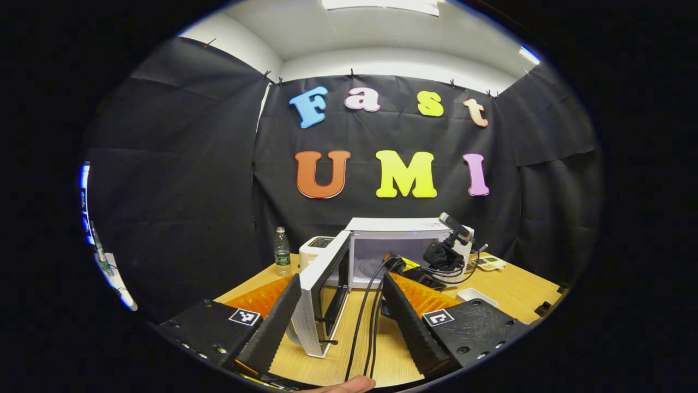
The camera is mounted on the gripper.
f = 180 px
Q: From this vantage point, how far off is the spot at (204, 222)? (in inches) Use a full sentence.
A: Along the camera's viewing axis, the spot at (204, 222) is 23.9in out.
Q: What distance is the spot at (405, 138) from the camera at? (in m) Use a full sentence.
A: The depth of the spot at (405, 138) is 0.918m.
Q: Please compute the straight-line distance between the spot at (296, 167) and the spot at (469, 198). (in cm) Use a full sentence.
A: Between the spot at (296, 167) and the spot at (469, 198), the distance is 101.6cm.
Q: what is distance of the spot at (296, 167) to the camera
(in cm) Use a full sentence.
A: From the lens, the spot at (296, 167) is about 93.2cm away.
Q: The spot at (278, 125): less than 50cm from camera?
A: No
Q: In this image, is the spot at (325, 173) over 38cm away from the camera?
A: Yes
